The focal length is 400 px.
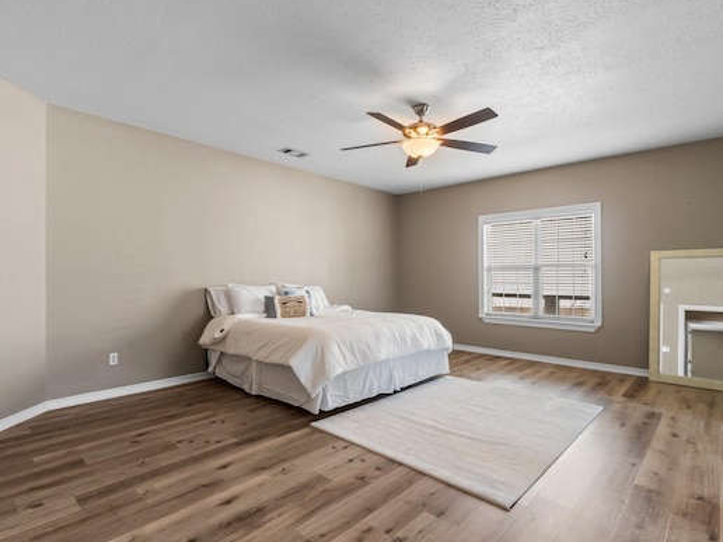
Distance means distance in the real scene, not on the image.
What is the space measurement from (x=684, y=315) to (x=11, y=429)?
20.5 ft

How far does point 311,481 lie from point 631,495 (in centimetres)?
170

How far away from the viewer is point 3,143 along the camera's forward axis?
2.96 metres

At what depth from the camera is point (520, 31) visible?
7.82ft

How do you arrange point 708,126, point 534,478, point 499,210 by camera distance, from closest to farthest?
point 534,478
point 708,126
point 499,210

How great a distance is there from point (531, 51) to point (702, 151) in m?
3.04

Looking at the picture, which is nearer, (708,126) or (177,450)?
(177,450)

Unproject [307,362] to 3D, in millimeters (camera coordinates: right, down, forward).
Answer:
(-439, 742, 3194)

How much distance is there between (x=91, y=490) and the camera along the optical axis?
207 cm

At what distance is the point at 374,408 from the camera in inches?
134

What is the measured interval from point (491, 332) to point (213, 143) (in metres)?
4.47

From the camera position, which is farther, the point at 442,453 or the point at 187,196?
the point at 187,196

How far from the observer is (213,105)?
3431 mm

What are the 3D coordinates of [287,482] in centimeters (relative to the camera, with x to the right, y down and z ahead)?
(-41, 118, 217)

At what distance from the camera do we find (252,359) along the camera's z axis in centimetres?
372

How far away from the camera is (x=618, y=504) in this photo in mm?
1960

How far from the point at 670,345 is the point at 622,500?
123 inches

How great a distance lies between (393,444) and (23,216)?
3323 mm

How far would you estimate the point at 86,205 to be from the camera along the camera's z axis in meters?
3.56

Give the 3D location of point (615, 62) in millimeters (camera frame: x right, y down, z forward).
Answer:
(1711, -1402, 2713)

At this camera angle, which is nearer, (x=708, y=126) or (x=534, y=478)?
(x=534, y=478)

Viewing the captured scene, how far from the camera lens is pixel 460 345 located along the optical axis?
20.2ft

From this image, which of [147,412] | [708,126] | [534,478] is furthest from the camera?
[708,126]
